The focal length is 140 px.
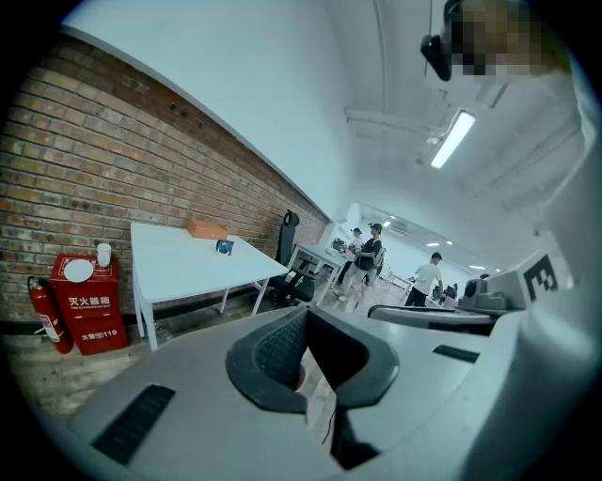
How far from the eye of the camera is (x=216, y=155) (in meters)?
0.749

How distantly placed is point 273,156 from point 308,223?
1463 mm

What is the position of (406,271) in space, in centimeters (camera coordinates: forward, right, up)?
(476.3, 400.5, -126.0)

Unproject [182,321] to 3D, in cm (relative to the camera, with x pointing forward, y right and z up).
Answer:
(82.8, -96.5, -66.1)

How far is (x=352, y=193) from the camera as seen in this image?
125.36 inches

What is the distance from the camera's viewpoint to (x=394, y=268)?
4960mm

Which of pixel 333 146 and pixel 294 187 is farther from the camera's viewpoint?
pixel 333 146

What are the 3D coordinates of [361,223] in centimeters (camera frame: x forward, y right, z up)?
(495.5, 211.0, 57.2)

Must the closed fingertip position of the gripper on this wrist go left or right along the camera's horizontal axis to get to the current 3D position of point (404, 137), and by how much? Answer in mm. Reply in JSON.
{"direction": "right", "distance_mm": 1603}

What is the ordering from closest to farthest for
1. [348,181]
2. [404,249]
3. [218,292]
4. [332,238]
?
[218,292] < [348,181] < [332,238] < [404,249]

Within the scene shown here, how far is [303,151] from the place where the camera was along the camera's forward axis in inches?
49.62

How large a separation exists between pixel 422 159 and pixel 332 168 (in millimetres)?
1632

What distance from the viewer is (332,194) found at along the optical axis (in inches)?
95.02

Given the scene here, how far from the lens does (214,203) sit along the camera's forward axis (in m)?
0.886

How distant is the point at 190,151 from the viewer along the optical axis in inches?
23.70

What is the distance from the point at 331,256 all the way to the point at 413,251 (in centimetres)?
438.3

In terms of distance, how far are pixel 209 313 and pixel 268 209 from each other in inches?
45.67

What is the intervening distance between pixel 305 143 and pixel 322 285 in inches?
110.89

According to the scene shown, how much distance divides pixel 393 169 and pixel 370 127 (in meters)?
1.306

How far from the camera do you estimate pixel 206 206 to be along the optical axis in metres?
0.839

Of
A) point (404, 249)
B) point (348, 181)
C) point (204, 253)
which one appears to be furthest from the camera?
point (404, 249)

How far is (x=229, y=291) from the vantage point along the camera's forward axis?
1.373 m

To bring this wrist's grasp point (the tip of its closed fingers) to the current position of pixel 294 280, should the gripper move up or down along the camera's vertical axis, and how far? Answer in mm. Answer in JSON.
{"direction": "down", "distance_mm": 342}

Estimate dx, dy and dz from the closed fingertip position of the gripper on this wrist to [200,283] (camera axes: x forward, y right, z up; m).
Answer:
(0.309, -0.365, -0.102)

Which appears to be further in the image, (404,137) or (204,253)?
(404,137)

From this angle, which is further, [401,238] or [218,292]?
[401,238]

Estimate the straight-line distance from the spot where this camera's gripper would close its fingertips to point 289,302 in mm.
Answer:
1708
